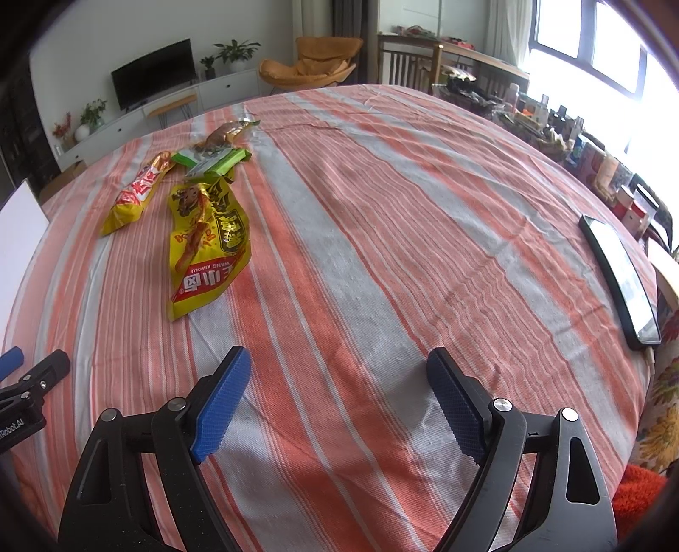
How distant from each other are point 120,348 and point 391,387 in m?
0.159

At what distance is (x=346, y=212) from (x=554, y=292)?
0.165m

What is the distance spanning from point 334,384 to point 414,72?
2228 mm

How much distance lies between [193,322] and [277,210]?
0.338ft

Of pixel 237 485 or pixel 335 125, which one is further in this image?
pixel 335 125

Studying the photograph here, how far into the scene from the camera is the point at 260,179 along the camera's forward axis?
8.62 inches

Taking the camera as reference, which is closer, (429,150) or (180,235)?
(180,235)

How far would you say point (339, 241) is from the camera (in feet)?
0.548

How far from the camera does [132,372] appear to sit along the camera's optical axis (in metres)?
0.110

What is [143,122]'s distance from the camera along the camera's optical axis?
5.460 ft

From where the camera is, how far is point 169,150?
0.300 metres

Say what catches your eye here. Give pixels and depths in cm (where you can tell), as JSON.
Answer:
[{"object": "striped tablecloth", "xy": [382, 212], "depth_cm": 18.4}, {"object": "black phone", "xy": [619, 276]}, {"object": "long yellow-and-red bag", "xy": [138, 195], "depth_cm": 19.6}, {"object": "wide yellow bag", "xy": [210, 242], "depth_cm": 14.9}, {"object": "green pack", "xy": [211, 161], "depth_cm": 22.5}]

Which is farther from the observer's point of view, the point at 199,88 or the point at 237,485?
the point at 199,88

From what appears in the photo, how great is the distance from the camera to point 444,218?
0.183m

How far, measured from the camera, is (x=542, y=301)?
5.34 inches

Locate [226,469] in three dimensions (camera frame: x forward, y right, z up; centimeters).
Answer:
(8.5, -4.8, -8.2)

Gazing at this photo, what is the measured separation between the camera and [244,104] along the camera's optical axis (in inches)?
16.62

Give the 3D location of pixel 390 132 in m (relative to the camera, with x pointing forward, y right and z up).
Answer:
(0.289, 0.068, 0.188)
